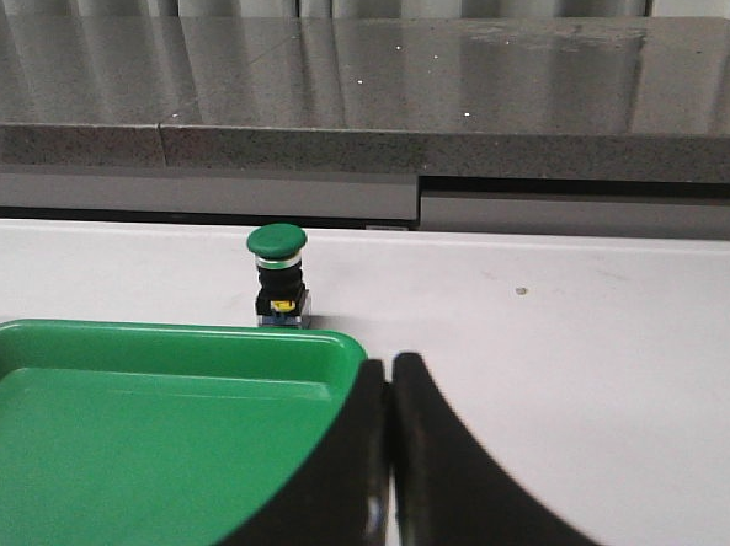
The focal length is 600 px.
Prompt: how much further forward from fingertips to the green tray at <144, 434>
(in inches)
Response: 7.2 in

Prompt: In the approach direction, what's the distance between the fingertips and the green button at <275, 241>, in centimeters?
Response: 25.9 cm

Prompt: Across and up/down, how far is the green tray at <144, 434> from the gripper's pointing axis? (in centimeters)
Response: left 13.9 cm, then down 15.3 cm

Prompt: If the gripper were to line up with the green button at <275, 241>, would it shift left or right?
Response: left

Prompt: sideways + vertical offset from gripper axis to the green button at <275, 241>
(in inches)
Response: left 2.9 in, then down 2.6 in

